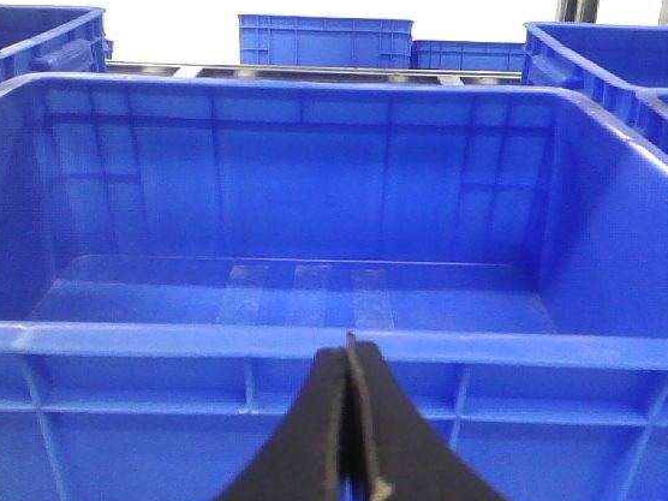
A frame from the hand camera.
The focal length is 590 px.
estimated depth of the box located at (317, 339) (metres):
0.187
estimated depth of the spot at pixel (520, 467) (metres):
0.215
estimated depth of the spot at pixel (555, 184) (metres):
0.457
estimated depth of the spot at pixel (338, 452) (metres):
0.081
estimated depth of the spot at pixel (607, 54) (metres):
0.721
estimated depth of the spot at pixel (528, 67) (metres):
0.692
